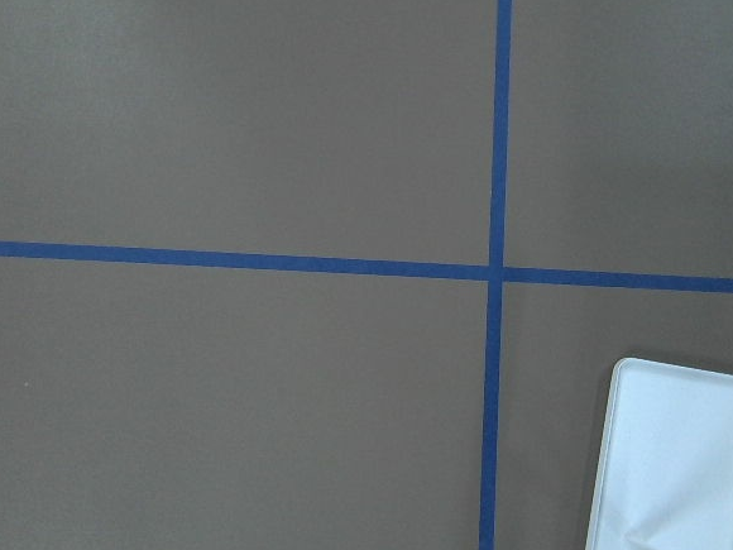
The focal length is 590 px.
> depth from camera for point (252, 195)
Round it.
Around 40 cm.
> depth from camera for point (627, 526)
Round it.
Around 38 cm.
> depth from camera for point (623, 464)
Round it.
Around 39 cm.
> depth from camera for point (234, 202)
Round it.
Around 40 cm.
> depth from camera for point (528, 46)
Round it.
Around 41 cm.
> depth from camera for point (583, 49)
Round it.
Around 41 cm.
